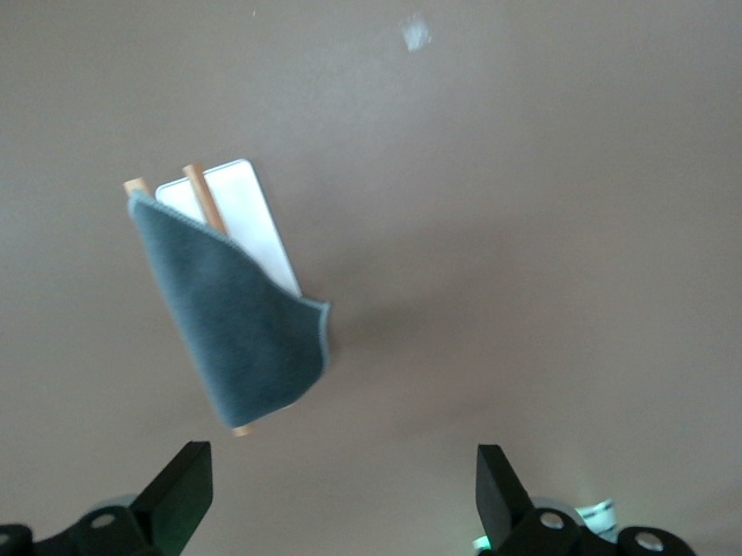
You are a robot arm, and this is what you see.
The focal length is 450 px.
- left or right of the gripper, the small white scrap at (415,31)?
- I'm going with right.
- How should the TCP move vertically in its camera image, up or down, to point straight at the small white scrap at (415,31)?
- That's a move up.
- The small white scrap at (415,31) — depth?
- Approximately 0.461 m.
